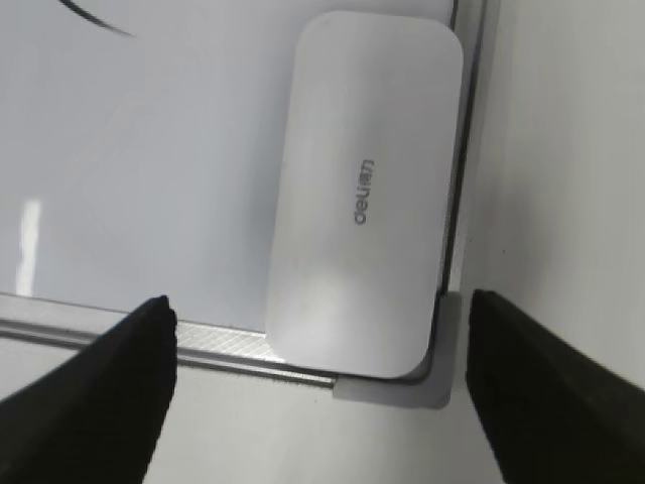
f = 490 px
Input: What is the distance that the fingertips are from the grey corner cap located at [443, 375] in cm?
Output: 10.2 centimetres
Input: Calculate the tool-frame translation, excluding approach, that aligns the gripper with the eraser located at [363, 193]. I need it in cm.
Output: 1.8 centimetres to the right, 0.5 centimetres up
Input: How much further along its pointing direction must the tool tip go to reach the level of the eraser located at [363, 193] in cm?
Output: 7.8 centimetres
